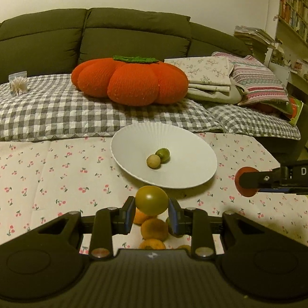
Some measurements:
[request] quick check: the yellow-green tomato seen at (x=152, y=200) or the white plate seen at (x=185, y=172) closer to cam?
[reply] the yellow-green tomato
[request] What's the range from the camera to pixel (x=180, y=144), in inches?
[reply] around 15.6 in
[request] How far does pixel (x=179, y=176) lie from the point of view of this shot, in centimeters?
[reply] around 32.3 cm
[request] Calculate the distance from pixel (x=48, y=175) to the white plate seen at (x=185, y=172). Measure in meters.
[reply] around 0.259 m
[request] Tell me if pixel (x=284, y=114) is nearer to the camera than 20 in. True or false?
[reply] false
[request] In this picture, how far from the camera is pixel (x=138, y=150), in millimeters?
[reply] around 360 mm
